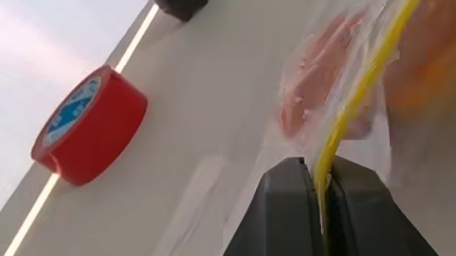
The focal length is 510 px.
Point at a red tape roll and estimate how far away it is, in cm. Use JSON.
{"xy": [98, 119], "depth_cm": 43.7}
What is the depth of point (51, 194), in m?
0.502
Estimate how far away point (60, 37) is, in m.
0.789
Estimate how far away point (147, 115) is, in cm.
46.2
